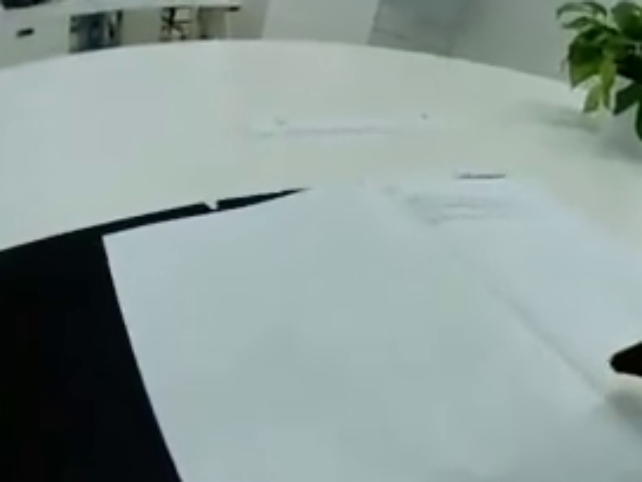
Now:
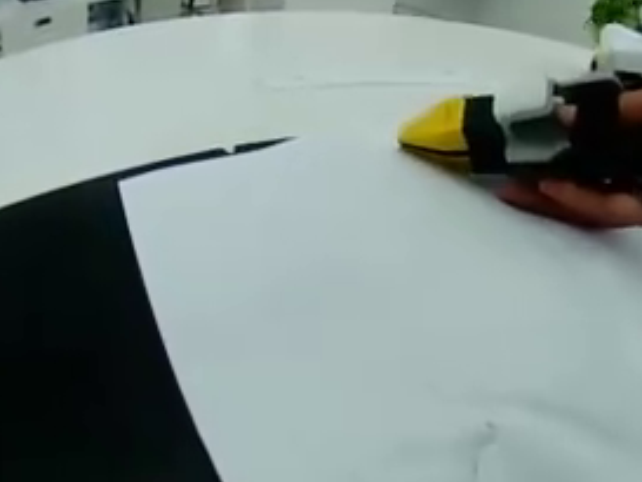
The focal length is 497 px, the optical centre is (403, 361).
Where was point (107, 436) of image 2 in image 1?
out of view
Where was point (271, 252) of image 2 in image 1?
[255, 324]
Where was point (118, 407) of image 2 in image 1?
out of view
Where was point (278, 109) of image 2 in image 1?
[257, 158]
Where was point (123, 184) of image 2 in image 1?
[107, 239]
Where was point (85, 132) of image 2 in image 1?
[67, 173]
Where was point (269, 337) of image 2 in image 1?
[255, 415]
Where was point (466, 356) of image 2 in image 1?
[440, 435]
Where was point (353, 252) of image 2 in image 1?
[333, 326]
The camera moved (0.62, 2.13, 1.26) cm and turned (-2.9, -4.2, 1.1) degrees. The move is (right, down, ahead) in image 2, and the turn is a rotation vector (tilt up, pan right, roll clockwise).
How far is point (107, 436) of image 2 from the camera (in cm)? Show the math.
Match in image 1: out of view, so can't triangulate
Depth by eye ≈ 13.9 cm
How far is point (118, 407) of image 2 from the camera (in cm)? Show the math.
Match in image 1: out of view, so can't triangulate
Depth by eye ≈ 14.7 cm
